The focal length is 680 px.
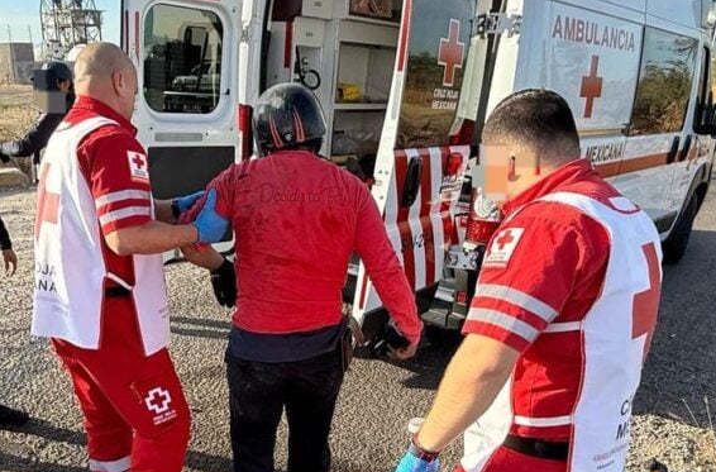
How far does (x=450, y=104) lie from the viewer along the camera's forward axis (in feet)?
12.8

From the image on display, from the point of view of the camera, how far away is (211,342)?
475 centimetres

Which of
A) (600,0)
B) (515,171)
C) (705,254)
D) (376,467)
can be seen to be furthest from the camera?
(705,254)

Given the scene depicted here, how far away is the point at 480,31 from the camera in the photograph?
12.4 feet

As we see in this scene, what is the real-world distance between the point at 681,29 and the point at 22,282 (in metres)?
5.94

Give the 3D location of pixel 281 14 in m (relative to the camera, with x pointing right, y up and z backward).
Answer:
(-0.55, 1.64, -5.34)

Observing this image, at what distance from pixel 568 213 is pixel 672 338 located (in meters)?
4.23

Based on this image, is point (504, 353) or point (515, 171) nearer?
point (504, 353)

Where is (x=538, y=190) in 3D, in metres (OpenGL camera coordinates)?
(0.45, 0.11, -1.68)

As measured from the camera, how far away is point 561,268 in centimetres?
143

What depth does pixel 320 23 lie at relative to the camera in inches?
219

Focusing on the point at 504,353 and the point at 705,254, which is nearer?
the point at 504,353

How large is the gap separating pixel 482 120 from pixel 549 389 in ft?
8.52

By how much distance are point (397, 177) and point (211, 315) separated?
230 cm

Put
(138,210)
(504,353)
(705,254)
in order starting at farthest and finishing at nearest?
(705,254), (138,210), (504,353)

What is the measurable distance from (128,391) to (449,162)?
7.24 feet

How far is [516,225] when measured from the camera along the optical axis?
1560 mm

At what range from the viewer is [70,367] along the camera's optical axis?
255 cm

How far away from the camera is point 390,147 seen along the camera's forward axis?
3479 mm

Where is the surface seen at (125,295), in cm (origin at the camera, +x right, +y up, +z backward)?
(-78, -21, -239)

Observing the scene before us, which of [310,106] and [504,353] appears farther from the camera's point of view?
[310,106]

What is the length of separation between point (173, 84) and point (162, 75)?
0.11 metres

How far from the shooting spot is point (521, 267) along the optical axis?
1463mm
